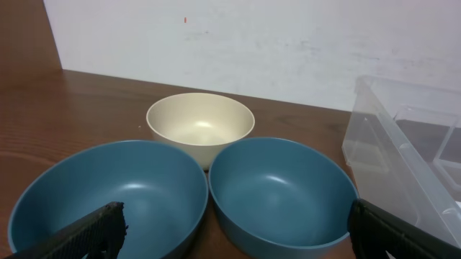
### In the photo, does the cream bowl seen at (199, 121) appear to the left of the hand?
Yep

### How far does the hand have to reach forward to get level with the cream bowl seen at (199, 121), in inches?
13.4 in ahead.

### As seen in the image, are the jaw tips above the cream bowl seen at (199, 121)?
Nope.

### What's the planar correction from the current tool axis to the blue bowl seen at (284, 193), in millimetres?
Move 74 mm right and 155 mm down.

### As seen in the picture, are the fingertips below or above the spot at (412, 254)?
The fingertips appear above the spot at (412, 254) in the picture.

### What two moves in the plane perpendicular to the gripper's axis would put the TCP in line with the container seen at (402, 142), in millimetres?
You'd move 168 mm right and 40 mm down.

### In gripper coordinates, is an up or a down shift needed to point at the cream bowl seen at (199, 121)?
It's down in the gripper's frame.

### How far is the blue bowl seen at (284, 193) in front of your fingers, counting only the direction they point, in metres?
Still 0.188 m.

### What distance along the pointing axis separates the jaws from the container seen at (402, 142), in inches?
It's 5.1 in.

